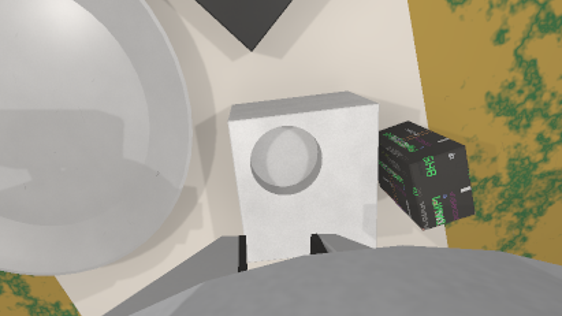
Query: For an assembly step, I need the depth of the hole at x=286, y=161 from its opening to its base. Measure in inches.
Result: 0.5
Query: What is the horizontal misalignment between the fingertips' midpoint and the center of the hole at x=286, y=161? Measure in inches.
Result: 0.4
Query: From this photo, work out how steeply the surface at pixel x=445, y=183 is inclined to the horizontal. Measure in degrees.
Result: 0
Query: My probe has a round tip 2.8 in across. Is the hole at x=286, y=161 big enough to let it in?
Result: Nope.
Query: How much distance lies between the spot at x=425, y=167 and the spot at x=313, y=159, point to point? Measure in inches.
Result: 2.1
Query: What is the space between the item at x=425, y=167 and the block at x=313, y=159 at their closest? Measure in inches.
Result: 0.5
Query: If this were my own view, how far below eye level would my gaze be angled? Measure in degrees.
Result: 73
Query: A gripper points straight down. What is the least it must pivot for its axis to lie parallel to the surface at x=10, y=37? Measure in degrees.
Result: 90
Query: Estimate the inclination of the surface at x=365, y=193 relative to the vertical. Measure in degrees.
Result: 90
